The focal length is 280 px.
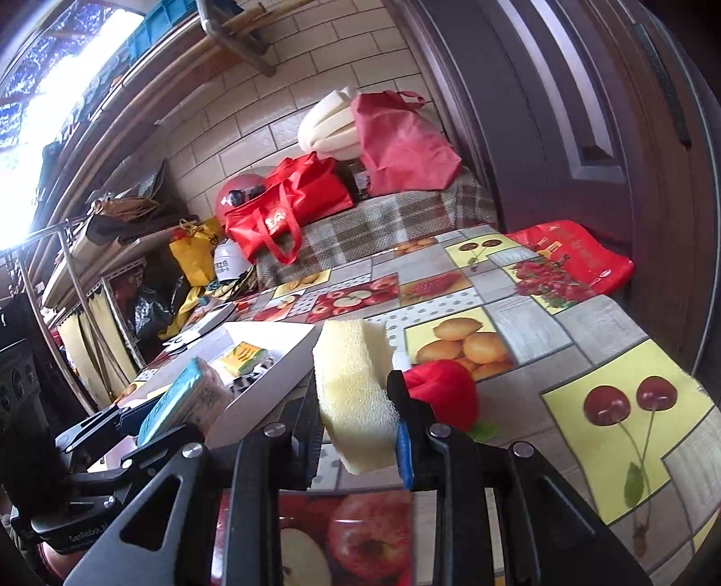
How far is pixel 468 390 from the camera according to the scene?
16.1 centimetres

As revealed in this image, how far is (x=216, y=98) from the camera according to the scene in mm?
887

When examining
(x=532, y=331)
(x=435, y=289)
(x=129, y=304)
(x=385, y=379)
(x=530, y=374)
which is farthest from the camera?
(x=129, y=304)

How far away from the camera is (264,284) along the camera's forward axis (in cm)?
87.8

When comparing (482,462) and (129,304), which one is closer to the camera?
(482,462)

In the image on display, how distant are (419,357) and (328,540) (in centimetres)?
19.3

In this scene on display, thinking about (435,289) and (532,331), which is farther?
(435,289)

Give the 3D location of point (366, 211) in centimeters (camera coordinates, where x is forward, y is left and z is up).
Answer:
(73.4, -2.4, 25.6)

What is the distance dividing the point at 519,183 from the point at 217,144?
3.942 ft

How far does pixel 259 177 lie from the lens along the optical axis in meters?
0.91

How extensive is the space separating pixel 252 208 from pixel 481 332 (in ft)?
2.52

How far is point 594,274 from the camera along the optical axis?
40.9cm

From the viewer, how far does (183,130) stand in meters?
0.95

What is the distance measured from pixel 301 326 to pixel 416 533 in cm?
26.9

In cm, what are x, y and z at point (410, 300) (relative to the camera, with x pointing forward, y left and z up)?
(38.6, -7.4, 0.6)

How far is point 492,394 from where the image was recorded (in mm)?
190

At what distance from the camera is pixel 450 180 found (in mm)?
614

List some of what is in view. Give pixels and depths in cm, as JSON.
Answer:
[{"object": "fruit-print tablecloth", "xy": [586, 333], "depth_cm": 18.6}, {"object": "red plush", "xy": [444, 394], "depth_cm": 15.5}, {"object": "yellow sponge", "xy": [355, 387], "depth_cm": 8.8}]
